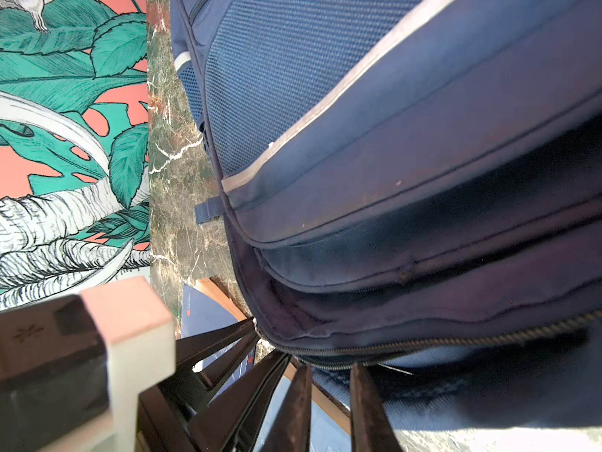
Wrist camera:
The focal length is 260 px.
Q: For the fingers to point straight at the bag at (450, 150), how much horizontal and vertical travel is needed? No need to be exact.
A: right 4 centimeters / up 7 centimeters
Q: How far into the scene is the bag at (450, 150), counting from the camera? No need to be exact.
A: 9 centimeters
